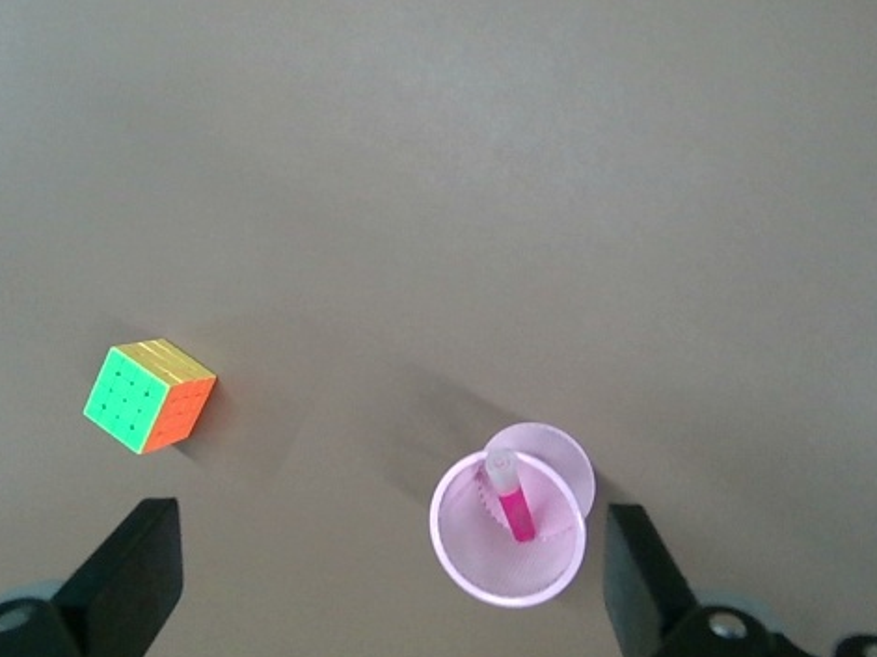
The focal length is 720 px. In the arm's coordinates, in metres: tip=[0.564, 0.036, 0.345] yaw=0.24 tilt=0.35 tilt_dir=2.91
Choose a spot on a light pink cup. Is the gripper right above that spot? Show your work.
Light pink cup: pixel (511, 527)
Spot straight below the gripper: (581, 393)
Error right in the picture ≈ -0.046 m
Error up in the picture ≈ -0.086 m
Picture right, in the arm's axes = (cos(yaw), sin(yaw)) = (cos(0.24), sin(0.24)) = (0.971, 0.238)
Picture up, in the arm's axes = (-sin(yaw), cos(yaw)) = (-0.238, 0.971)
Move = error right · picture right + error up · picture up = -0.046 · (0.971, 0.238) + (-0.086) · (-0.238, 0.971) = (-0.024, -0.094) m
Goal = tip + move = (0.564, 0.036) + (-0.024, -0.094) = (0.540, -0.058) m
Length of the move = √((-0.024)² + (-0.094)²) = 0.097 m
Lined up (within 0.02 m)? 0.097 ≥ 0.02, so no
